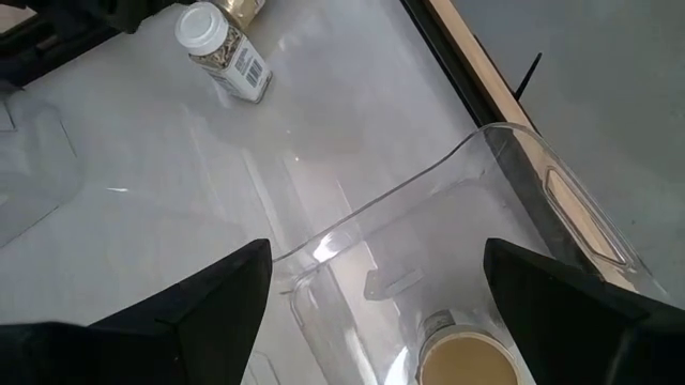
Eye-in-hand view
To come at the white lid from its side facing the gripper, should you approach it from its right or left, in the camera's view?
right
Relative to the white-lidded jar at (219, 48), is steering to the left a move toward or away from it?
toward
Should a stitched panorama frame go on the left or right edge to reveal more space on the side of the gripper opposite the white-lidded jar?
right
